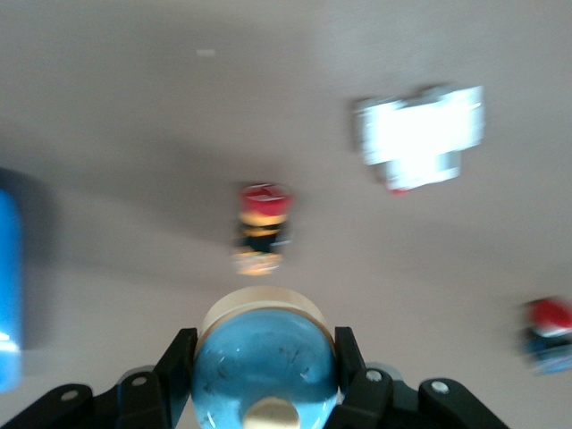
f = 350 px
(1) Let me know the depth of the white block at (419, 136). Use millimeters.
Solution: 254 mm.
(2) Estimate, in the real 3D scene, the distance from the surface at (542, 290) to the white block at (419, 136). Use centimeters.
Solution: It comes to 24.0 cm.
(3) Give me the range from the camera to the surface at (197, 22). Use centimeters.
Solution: The camera is 25.2 cm from the surface at (197, 22).
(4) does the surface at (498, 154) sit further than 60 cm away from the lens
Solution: Nope
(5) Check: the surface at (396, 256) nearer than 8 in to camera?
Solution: Nope
